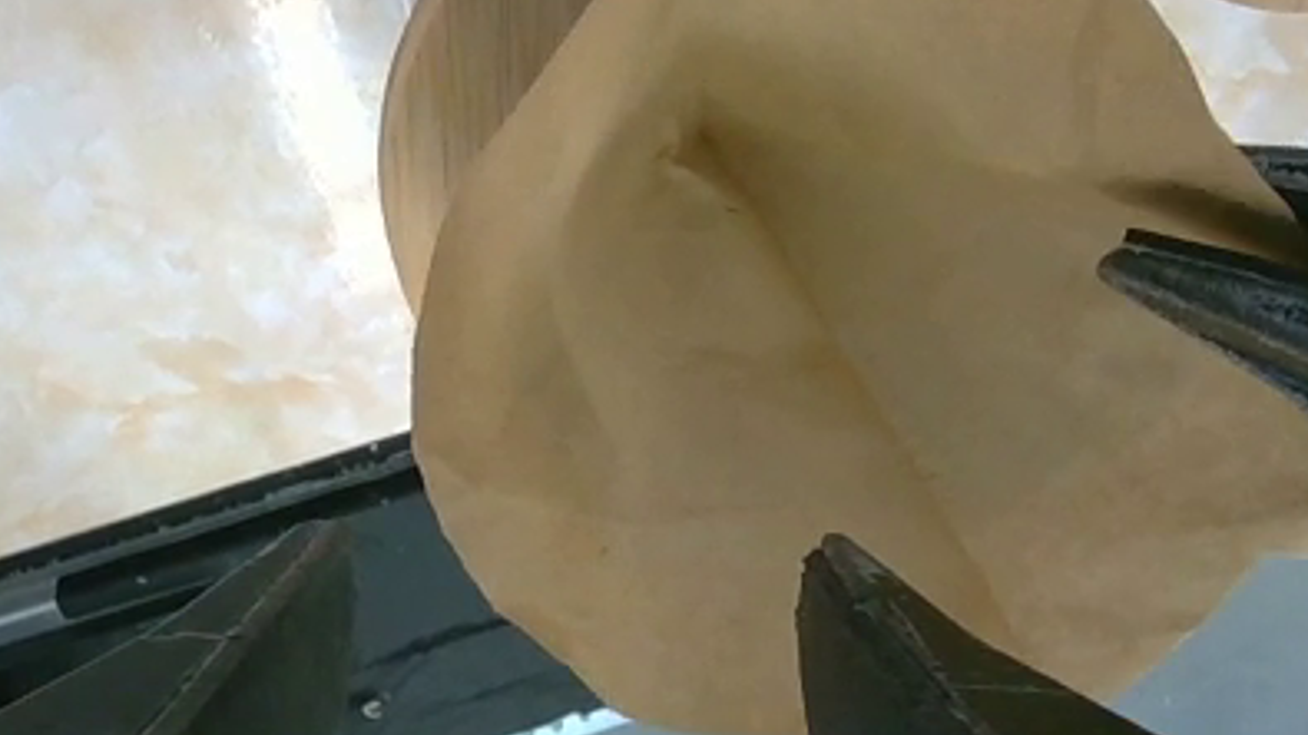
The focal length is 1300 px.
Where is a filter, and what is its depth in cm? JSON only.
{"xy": [875, 339], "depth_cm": 19.2}
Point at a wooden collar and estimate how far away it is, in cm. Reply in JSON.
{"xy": [514, 4], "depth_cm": 19.3}
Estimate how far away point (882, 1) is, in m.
0.146
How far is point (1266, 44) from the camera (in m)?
0.399
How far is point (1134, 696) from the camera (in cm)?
54.6
